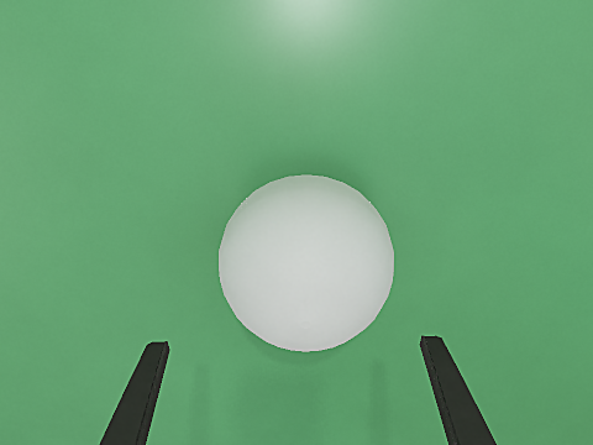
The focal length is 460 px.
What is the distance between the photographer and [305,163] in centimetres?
19.2

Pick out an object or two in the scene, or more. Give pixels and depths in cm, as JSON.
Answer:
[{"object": "ball", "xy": [305, 262], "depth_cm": 14.4}]

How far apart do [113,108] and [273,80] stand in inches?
2.52

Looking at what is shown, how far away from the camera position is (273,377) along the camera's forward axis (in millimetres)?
267

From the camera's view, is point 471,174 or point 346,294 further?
point 471,174

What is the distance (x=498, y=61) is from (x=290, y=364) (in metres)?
0.184

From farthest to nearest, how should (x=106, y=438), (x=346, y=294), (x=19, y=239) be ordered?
(x=19, y=239)
(x=346, y=294)
(x=106, y=438)

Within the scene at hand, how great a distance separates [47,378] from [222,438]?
11.4 cm

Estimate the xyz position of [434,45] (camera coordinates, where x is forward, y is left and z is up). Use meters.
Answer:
(0.165, -0.050, 0.064)

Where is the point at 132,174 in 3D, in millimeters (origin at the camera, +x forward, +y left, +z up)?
(196, 70, 20)

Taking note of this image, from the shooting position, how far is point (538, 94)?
6.83 inches

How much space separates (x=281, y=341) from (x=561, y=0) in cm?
15.1

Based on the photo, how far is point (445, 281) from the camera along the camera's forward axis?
224 mm

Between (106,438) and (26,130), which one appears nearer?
(106,438)

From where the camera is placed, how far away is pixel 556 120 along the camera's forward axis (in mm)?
179

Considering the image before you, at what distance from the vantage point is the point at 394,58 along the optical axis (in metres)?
0.168

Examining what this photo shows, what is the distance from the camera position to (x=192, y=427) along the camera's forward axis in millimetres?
295

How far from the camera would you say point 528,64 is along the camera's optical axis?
16.8 cm
